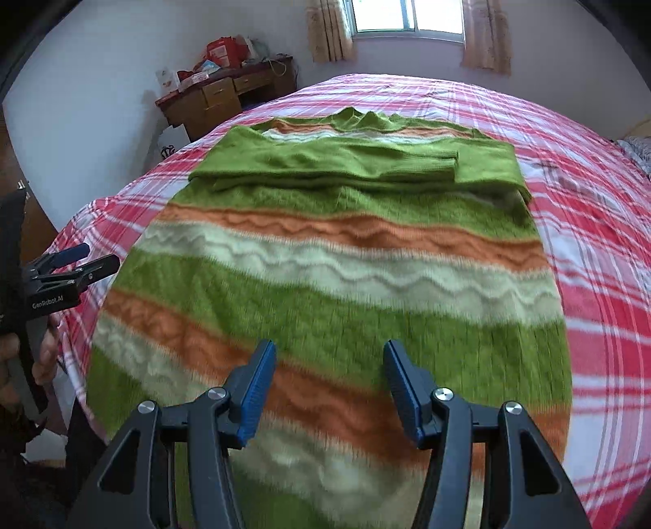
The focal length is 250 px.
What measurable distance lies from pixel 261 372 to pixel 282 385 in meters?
0.03

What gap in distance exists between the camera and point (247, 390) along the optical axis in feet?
0.26

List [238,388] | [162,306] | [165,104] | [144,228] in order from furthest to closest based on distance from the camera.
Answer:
1. [165,104]
2. [144,228]
3. [162,306]
4. [238,388]

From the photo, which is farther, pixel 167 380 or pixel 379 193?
pixel 379 193

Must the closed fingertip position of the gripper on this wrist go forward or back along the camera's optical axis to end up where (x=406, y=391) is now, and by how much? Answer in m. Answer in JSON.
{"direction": "back", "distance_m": 0.049}

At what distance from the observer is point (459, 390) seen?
0.329 feet

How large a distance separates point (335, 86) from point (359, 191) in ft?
2.72

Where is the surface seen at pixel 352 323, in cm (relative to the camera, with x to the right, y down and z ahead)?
(1.3, 2.3, 13.4)

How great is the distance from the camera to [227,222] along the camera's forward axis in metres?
0.21

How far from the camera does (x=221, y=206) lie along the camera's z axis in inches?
9.21

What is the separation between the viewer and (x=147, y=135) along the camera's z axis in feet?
4.22

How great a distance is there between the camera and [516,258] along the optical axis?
0.14 meters

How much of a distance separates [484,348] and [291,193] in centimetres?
19.6

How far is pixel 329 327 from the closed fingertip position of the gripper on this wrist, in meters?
0.01

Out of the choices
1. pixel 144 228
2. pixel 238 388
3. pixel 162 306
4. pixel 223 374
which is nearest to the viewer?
pixel 238 388

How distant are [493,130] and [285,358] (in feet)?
1.59

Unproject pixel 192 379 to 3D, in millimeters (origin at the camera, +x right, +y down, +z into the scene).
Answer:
(-82, 60, 128)

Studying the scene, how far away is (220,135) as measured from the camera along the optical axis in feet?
1.44

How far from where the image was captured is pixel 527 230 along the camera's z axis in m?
0.15

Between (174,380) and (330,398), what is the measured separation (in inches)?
4.12

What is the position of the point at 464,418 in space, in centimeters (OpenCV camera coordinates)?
(4.2, 4.3, 6.0)

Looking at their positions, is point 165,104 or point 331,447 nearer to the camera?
point 331,447

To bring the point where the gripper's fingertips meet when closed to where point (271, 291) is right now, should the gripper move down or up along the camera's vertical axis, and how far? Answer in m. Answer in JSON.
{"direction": "up", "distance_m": 0.029}

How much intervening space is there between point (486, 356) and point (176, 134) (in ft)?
6.83

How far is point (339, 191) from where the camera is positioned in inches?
8.08

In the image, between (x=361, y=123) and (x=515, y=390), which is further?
(x=361, y=123)

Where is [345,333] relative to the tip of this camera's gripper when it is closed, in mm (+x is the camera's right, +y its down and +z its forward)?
(8, -8, 2)
